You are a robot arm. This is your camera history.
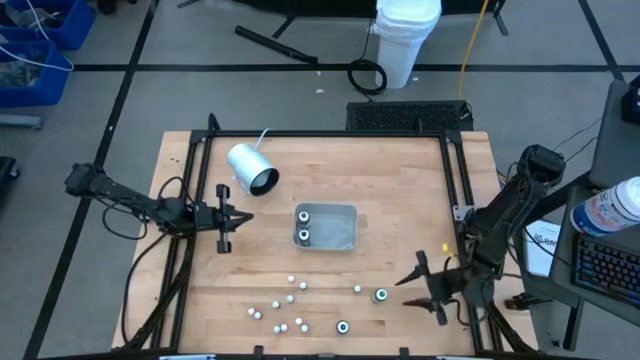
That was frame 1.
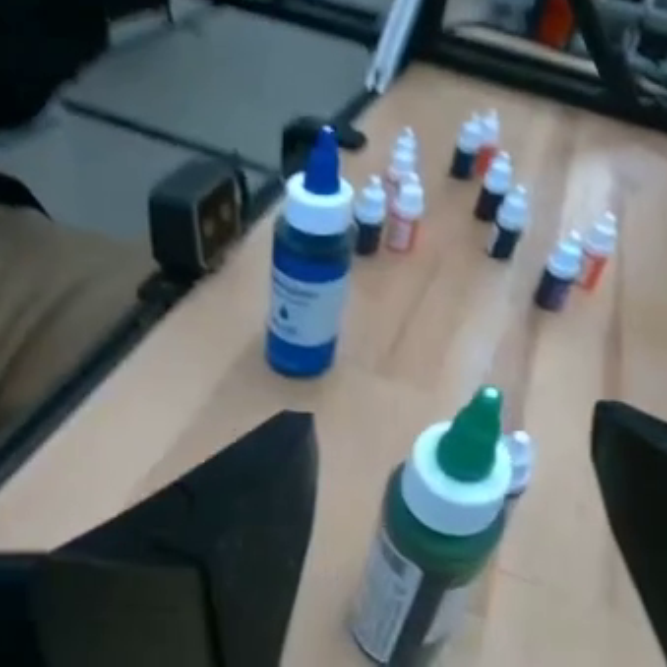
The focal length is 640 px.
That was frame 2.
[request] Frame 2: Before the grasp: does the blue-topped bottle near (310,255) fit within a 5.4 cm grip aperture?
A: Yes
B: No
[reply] A
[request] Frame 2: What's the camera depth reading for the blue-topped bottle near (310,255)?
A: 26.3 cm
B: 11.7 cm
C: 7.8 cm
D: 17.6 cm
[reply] A
